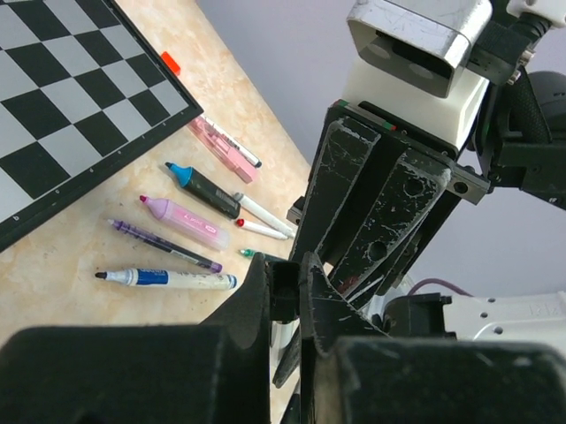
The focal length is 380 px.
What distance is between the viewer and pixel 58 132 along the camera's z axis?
0.996 feet

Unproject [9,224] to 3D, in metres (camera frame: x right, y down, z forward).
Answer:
(-0.180, 0.008, 0.252)

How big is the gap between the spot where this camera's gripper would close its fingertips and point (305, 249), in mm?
35

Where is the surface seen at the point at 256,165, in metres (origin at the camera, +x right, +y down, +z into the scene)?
(-0.036, -0.062, 0.514)

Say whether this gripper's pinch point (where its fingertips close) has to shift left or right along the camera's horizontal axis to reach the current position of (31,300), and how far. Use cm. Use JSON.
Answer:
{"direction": "left", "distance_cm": 17.4}

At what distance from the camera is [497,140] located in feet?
0.698

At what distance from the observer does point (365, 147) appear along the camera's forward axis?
161mm

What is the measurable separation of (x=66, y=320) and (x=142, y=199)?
0.124m

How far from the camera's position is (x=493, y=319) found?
1.191 feet

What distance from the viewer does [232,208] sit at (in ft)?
1.426

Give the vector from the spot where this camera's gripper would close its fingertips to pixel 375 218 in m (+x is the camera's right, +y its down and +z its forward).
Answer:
(0.038, -0.016, 0.019)

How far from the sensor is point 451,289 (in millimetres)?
723

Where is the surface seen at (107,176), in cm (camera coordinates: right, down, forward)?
(-14.8, -3.0, 32.3)

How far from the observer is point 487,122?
22.2 centimetres

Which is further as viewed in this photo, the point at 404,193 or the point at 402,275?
the point at 402,275

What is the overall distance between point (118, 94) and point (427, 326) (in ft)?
1.253

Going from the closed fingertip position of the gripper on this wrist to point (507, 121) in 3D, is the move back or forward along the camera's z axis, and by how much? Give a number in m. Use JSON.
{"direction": "forward", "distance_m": 0.062}

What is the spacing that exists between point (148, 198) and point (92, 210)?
0.167 ft

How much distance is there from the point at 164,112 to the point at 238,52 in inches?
11.67

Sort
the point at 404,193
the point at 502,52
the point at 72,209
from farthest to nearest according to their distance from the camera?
the point at 72,209 → the point at 404,193 → the point at 502,52

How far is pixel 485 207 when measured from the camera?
0.634 meters

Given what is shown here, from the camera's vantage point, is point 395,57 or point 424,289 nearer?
point 395,57

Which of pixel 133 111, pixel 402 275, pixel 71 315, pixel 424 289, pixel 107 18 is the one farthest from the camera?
pixel 424 289

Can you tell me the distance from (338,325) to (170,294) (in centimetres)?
29.1

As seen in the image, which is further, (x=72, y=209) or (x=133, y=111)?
(x=133, y=111)

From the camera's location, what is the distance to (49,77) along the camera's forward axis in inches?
12.49

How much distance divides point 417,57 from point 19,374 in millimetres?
138
